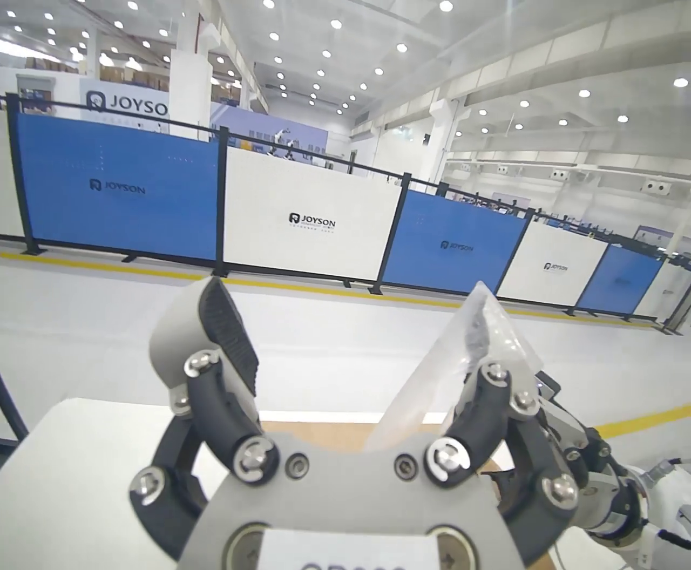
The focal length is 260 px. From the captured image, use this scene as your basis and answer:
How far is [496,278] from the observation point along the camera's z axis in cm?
296.9

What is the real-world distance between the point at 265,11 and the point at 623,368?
7.642m

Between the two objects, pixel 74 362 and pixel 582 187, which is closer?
pixel 74 362

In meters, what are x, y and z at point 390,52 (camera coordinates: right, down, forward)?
(0.756, -4.776, 5.047)

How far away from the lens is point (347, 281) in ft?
8.905

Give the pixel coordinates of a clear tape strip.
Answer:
(433, 373)

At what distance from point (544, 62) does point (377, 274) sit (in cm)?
498.0

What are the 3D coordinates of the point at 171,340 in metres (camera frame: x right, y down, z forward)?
(-0.058, 0.018, 0.080)

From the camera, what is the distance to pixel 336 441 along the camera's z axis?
1.007 feet

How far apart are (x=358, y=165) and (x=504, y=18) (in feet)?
14.883

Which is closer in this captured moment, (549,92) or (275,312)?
(275,312)

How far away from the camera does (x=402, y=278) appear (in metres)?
2.747

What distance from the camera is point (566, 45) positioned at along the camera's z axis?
3.717m

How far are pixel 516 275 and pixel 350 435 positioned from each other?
3.302 m

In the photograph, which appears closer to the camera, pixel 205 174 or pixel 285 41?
pixel 205 174

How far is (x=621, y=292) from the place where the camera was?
342.4 cm

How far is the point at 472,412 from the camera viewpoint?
72 millimetres

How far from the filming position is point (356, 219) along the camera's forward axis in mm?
2352
